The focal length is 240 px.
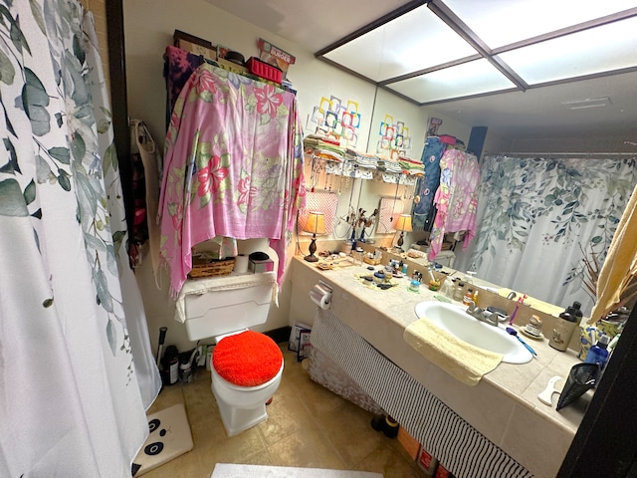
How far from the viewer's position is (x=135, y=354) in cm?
133

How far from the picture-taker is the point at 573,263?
3.53 feet

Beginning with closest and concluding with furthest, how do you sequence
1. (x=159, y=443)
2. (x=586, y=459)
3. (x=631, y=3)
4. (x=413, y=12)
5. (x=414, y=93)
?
(x=586, y=459) → (x=631, y=3) → (x=413, y=12) → (x=159, y=443) → (x=414, y=93)

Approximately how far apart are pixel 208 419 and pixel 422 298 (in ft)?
4.87

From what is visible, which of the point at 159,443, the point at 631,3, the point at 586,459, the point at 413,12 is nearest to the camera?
the point at 586,459

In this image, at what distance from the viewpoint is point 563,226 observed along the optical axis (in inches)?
43.4

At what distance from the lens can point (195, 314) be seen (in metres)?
1.38

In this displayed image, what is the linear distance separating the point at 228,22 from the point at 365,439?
252 cm

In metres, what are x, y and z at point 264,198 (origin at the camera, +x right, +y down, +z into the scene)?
(-0.32, -0.24, 1.41)

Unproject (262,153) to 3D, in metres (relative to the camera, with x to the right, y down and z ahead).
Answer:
(-0.31, -0.48, 1.33)

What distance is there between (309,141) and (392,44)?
0.70m

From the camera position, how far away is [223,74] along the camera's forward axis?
3.72 feet

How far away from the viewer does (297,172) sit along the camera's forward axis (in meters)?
1.48

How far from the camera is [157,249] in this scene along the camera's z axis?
4.42ft

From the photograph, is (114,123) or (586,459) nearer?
(586,459)

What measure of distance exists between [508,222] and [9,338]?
1842 mm

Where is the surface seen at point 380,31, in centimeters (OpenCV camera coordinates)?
(32, -108, 124)

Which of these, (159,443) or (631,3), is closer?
(631,3)

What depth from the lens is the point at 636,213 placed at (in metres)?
0.68

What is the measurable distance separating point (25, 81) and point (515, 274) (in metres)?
1.92

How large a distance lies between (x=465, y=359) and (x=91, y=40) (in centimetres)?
195

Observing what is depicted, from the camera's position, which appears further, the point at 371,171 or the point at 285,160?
the point at 371,171

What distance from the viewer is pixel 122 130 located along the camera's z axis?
1.16m
